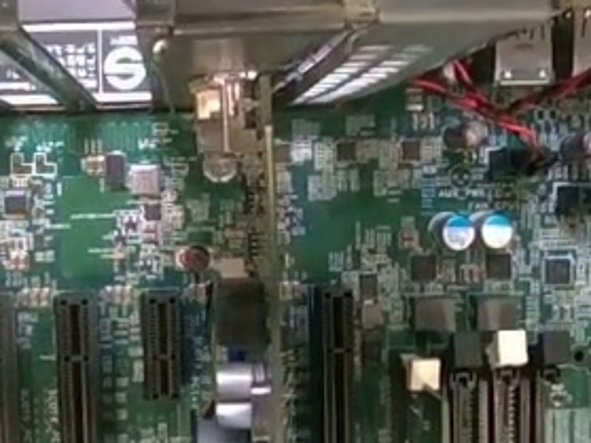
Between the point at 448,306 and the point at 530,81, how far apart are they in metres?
0.06

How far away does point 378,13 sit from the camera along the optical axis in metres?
0.10

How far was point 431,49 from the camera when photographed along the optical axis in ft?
0.37

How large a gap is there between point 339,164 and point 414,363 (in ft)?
0.17

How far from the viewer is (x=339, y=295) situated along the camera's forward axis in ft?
0.66

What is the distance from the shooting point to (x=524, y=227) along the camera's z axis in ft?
0.70

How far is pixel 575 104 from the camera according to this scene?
0.21m

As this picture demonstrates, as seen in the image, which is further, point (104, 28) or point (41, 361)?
point (41, 361)

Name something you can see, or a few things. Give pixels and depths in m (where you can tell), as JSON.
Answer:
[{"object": "gpu", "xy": [248, 342]}, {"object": "motherboard", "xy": [56, 215], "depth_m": 0.196}]

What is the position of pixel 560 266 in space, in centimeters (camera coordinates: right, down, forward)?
(6.4, 1.1, 21.5)

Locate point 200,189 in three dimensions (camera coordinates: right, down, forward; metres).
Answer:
(-0.023, -0.008, 0.201)

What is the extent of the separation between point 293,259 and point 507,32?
0.11 m

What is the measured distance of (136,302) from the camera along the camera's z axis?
20.0 centimetres

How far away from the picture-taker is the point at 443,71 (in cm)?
19.6

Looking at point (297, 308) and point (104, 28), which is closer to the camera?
point (104, 28)

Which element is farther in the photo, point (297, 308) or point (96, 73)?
point (297, 308)

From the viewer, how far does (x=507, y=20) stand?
3.84 inches
